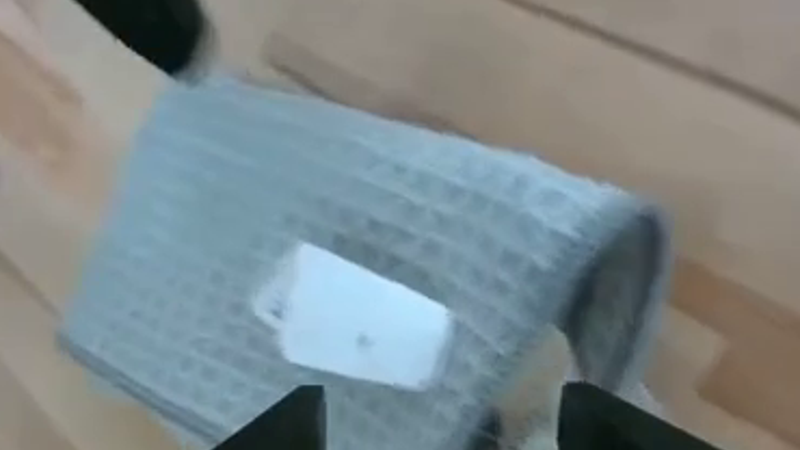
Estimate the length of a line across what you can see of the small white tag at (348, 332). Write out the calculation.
Real size ≈ 2.3 cm
Opposite edges: (330, 373), (376, 273)
Size in the image = √((376 − 330)² + (373 − 273)²) = 110 px
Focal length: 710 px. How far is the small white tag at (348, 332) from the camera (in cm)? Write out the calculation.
Distance from the camera = focal length × real size / size in the image = 710 × 2.3 / 110 = 14.8 cm
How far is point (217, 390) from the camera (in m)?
0.186
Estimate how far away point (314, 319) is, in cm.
14.8
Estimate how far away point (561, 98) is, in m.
0.164
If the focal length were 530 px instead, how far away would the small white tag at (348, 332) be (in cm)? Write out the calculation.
Distance from the camera = focal length × real size / size in the image = 530 × 2.3 / 110 = 11.1 cm
